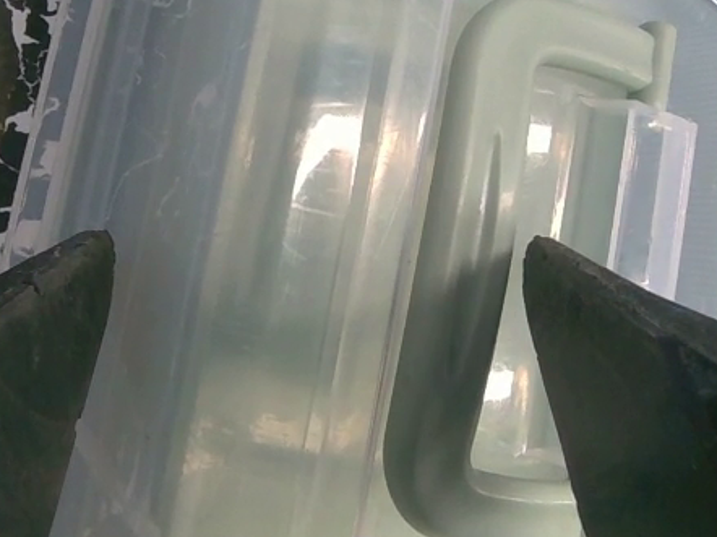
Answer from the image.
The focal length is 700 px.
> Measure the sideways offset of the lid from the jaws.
The off-center distance of the lid from the gripper centerline is 20 mm to the right.
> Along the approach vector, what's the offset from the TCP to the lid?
The lid lies ahead of the gripper tips, along the gripper axis, by 11 mm.
